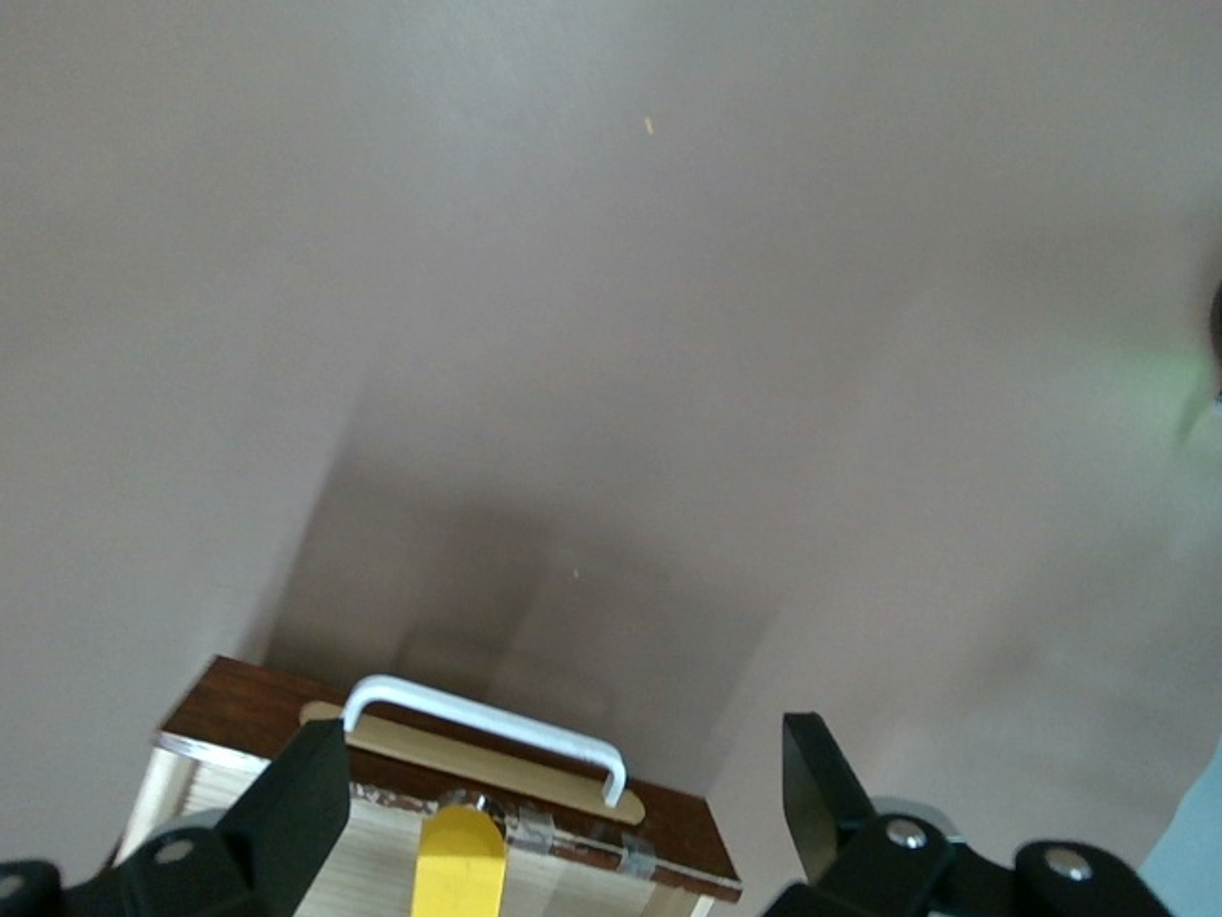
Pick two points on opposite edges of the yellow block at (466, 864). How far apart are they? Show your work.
Real size ≈ 4.8 cm
Opposite edges: (419, 859), (504, 869)
Size in pixels = √((504 - 419)² + (869 - 859)²) = 86 px
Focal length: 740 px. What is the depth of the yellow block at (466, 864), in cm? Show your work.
Distance = focal length · real size / size in pixels = 740 · 4.8 / 86 = 41.3 cm
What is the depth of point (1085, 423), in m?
0.58
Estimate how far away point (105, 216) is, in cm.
45.0
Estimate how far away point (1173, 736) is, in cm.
68.2
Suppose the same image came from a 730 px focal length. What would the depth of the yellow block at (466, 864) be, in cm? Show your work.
Distance = focal length · real size / size in pixels = 730 · 4.8 / 86 = 40.7 cm
